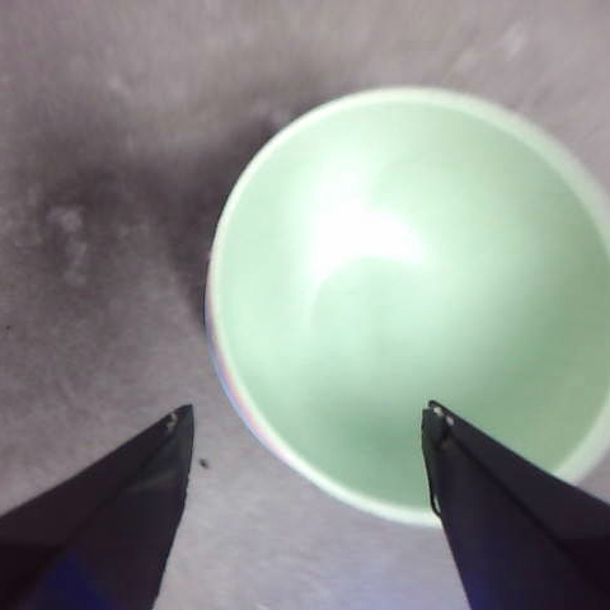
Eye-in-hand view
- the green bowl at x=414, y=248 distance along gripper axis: 17 centimetres
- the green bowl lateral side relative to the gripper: right
